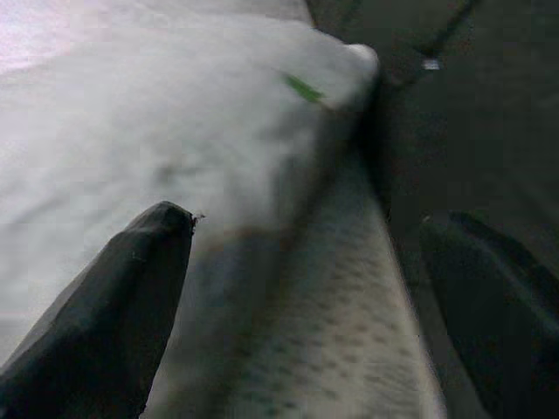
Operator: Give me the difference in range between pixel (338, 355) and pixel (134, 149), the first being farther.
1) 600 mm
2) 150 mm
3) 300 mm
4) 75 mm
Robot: 4
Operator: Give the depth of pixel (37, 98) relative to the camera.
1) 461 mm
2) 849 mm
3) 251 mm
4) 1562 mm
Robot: 3
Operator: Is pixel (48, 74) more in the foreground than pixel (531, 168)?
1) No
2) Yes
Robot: 1
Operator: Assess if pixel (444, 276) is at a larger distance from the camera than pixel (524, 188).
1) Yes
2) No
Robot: 2
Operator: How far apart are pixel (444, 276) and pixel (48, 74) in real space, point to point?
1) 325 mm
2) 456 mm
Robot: 1
